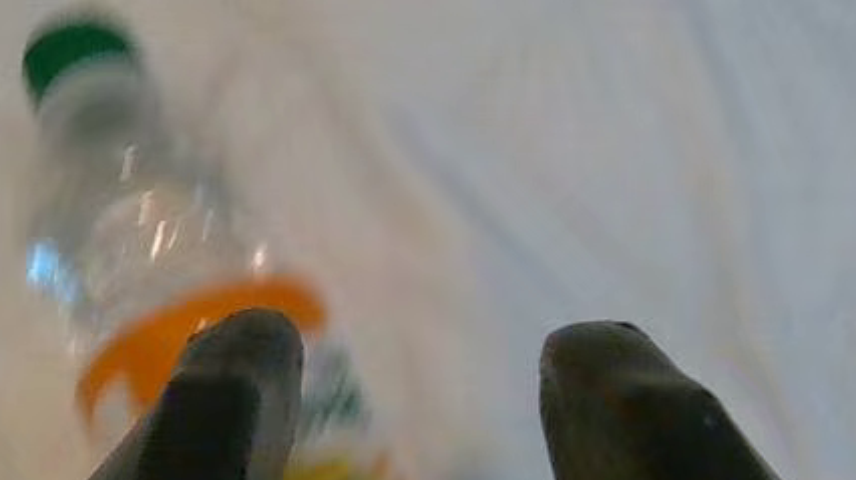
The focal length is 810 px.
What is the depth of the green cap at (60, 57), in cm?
21.0
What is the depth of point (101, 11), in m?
0.268
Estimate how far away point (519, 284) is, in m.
0.223
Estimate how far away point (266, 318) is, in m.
0.100
